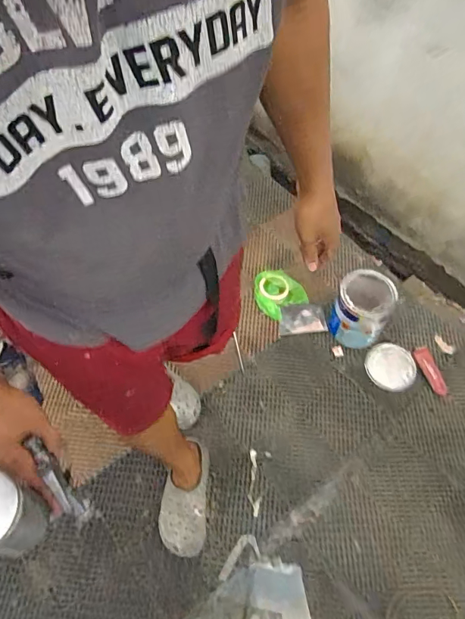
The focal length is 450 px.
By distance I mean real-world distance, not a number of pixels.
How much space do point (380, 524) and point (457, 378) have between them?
1.740 ft

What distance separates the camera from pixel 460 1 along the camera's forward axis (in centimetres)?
113.0

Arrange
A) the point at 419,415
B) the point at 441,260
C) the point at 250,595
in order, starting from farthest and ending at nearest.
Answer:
the point at 441,260
the point at 419,415
the point at 250,595

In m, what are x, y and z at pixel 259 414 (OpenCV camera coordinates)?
(0.081, 0.315, 1.359)

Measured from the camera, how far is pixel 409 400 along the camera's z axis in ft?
4.54

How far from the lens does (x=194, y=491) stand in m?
1.17

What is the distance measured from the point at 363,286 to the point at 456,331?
1.551ft

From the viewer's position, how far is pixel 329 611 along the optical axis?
3.573ft

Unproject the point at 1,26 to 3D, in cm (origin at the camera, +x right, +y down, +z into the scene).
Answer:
(-10.8, -13.2, 21.1)

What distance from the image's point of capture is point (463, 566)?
115.9 centimetres

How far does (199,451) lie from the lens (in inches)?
49.54

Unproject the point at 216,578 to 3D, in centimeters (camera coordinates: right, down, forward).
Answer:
(-4.0, 67.0, 112.4)

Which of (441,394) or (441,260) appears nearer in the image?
(441,394)

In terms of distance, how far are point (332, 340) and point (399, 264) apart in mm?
616

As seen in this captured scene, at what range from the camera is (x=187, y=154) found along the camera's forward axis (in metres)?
0.34

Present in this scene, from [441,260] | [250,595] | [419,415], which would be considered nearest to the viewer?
[250,595]

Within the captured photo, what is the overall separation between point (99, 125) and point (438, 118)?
1289 mm

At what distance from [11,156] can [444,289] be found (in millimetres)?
1756

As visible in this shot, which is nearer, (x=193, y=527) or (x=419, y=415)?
(x=193, y=527)

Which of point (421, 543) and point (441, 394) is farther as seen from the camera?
point (441, 394)

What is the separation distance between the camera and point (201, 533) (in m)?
1.15

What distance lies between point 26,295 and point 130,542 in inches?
35.12

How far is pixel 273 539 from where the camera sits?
1.16m
